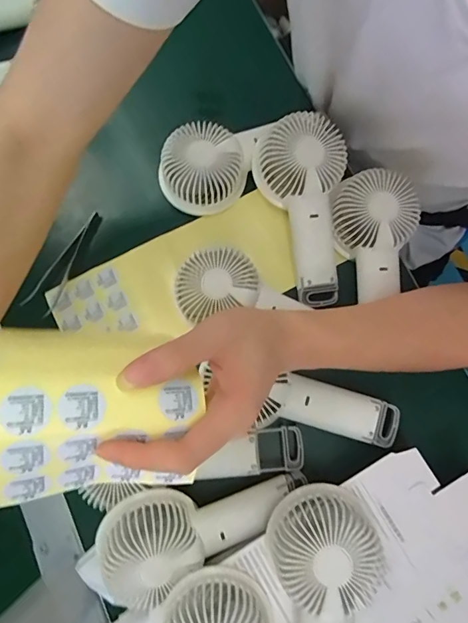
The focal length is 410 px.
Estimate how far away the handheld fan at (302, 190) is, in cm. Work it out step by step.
Edges: (313, 111), (300, 301)
Real size across the line of sight ≈ 18.6 cm
Size in the image = √((313 − 300)² + (301 − 111)²) = 190 px
Distance from the camera = focal length × real size ÷ size in the image = 410 × 18.6 ÷ 190 = 40.1 cm
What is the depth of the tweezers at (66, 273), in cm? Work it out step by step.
Edges: (97, 212), (22, 306)
Real size across the line of sight ≈ 12.4 cm
Size in the image = √((97 − 22)² + (306 − 212)²) = 120 px
Distance from the camera = focal length × real size ÷ size in the image = 410 × 12.4 ÷ 120 = 42.4 cm
